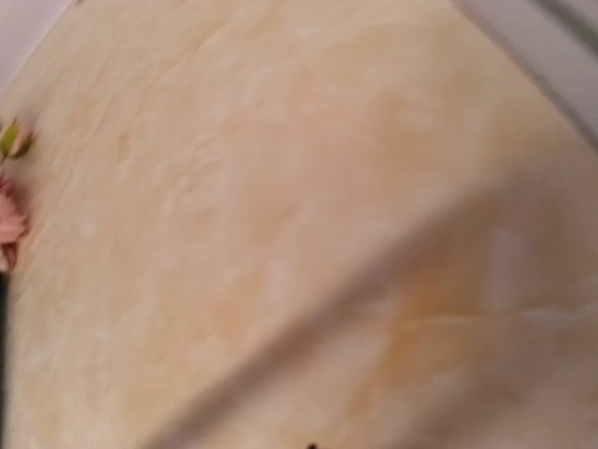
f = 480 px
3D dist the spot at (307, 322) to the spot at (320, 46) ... 11.7 cm.
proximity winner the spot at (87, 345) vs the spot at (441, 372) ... The spot at (441, 372).
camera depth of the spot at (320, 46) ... 20.0 cm.
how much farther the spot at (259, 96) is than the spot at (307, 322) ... 4.6 cm.
